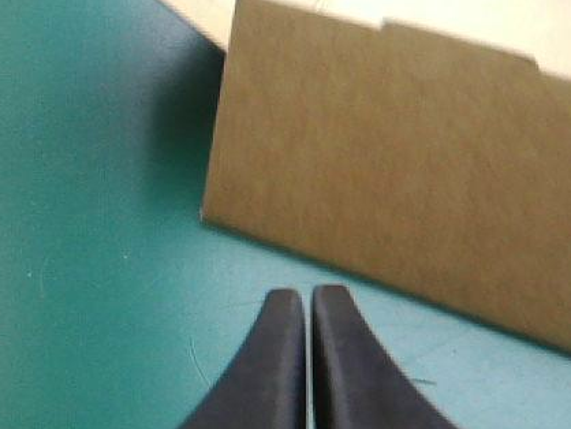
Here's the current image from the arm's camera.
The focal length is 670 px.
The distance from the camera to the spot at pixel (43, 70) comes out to 37.7 cm.
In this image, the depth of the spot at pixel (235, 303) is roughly 30.2 cm.
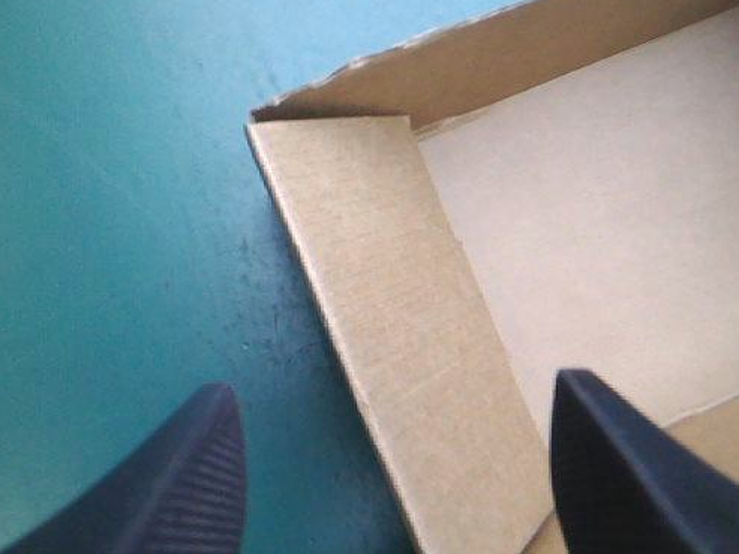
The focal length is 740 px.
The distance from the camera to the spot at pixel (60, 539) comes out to 7.8 cm.
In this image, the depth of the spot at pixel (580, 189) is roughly 37.2 cm.
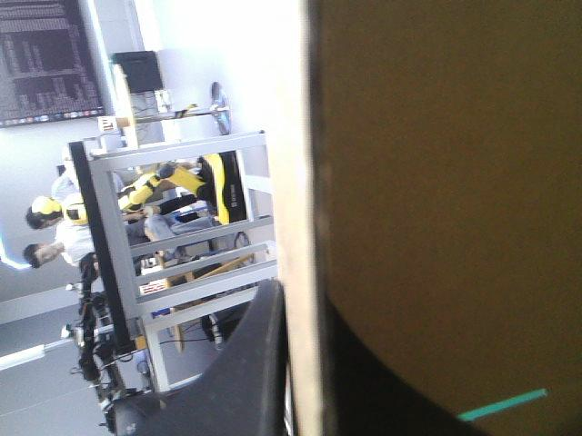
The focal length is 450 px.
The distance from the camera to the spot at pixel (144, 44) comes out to 455.0 cm.
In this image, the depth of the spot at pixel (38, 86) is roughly 423.4 cm.
